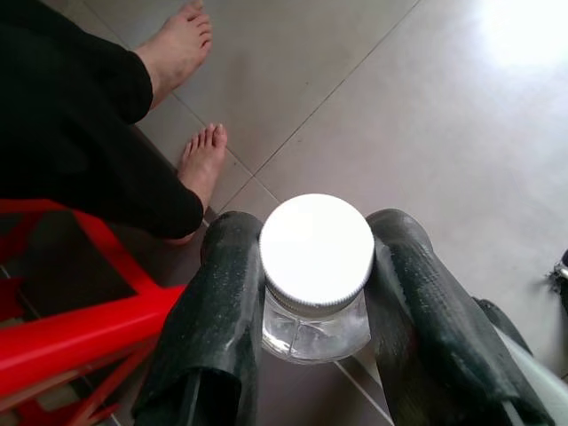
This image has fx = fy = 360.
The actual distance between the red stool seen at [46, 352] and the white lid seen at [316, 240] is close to 0.40 metres.
